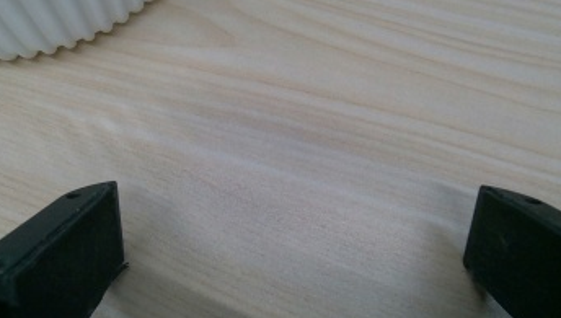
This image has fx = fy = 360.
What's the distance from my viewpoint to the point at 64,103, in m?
Roughly 0.119m.
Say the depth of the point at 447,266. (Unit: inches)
4.0in.
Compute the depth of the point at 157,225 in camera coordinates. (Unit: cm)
Roughly 10.3cm from the viewpoint.
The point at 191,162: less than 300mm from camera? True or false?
true
